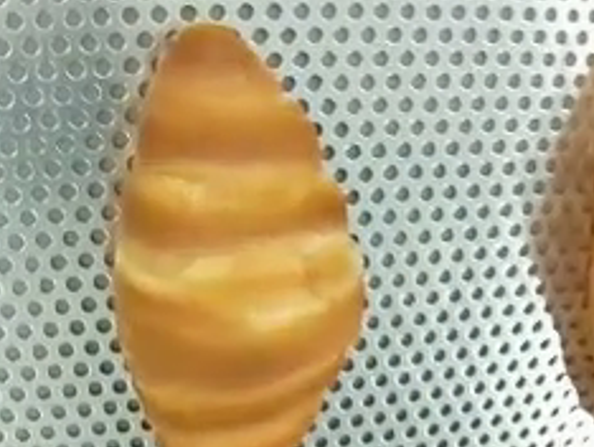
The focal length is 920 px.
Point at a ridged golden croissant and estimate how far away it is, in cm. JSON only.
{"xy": [234, 255], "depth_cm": 22.7}
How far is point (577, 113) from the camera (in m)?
0.28
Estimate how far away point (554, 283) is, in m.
0.30
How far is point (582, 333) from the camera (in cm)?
30.7
